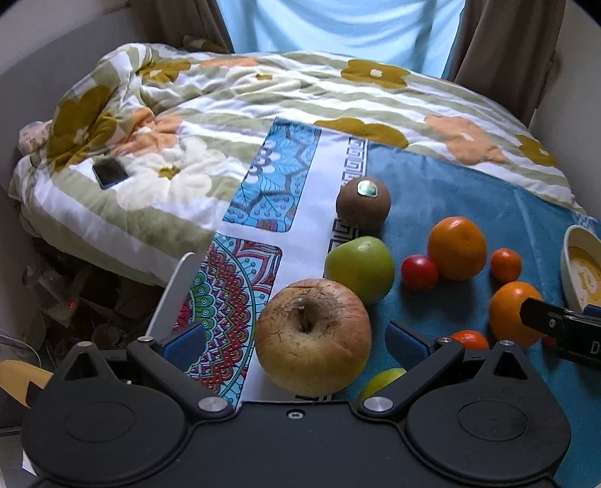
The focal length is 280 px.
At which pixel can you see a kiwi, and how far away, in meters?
(363, 203), 0.238 meters

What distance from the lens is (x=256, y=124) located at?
71.7 cm

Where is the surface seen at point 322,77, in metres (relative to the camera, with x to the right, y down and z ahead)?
(0.102, -0.689, 0.887)

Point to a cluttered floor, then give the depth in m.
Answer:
(75, 285), 0.841 m

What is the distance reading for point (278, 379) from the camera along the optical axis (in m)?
0.15

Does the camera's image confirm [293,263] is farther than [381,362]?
Yes

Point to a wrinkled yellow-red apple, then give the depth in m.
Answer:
(313, 336), 0.151 m

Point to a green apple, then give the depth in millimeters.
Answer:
(360, 268), 192 millimeters

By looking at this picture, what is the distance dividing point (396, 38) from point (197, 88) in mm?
1069

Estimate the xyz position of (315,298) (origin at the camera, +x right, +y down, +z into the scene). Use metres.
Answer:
(0.012, 0.022, 0.161)

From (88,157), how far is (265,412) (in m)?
0.88

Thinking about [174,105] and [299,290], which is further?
[174,105]

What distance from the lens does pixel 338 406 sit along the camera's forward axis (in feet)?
0.21

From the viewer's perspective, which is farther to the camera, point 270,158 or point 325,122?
point 325,122

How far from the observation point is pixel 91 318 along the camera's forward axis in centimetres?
79.3

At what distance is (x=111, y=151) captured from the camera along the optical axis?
650mm

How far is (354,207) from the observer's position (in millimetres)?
240

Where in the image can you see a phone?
(110, 172)

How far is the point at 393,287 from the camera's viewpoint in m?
0.23

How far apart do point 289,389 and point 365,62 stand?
125.7 centimetres

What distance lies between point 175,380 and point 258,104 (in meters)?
0.88

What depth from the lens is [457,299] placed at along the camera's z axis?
22.5cm
